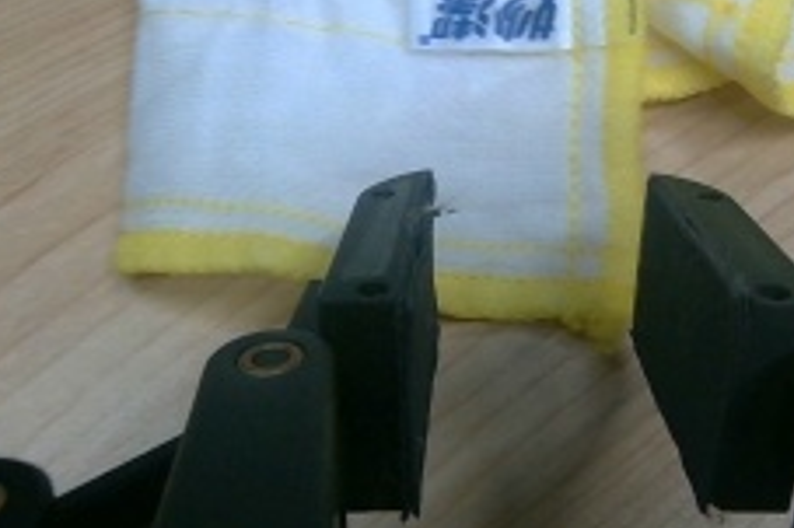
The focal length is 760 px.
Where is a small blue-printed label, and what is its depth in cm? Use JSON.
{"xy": [501, 15], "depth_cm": 13.1}
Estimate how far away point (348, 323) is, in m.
0.072
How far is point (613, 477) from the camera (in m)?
0.106
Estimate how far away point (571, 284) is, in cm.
11.8
